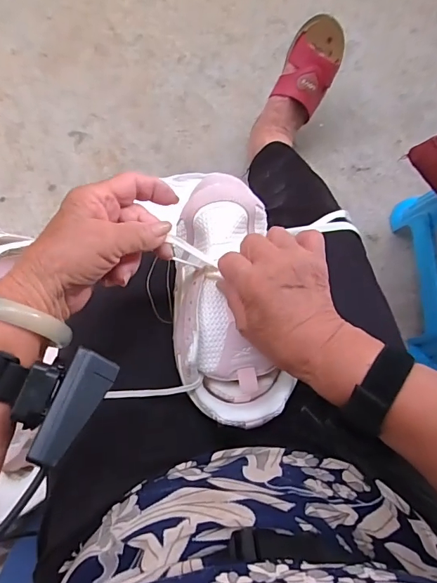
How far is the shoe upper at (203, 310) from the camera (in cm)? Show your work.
Edges: (196, 174), (251, 428)
True size: about 23.7 cm
Size in the image = sqrt((251 - 196)^2 + (428 - 174)^2) = 260 px
Focal length: about 430 px
Distance from the camera = focal length * true size / size in the image = 430 * 23.7 / 260 = 39.2 cm
